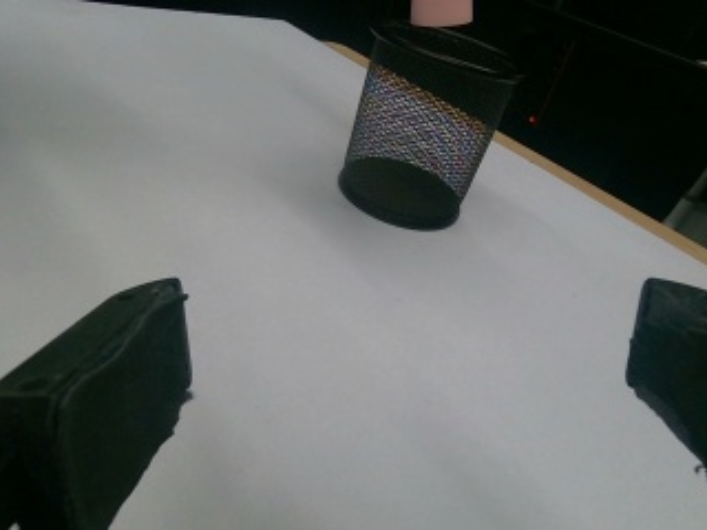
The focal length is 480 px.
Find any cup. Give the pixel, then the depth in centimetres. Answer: (425,133), 25.8 cm
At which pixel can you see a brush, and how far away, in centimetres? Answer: There isn't a brush in this view.
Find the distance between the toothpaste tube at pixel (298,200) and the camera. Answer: This photo doesn't show any toothpaste tube.
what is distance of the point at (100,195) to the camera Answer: 24.1 cm.
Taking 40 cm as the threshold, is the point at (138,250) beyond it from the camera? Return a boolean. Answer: false
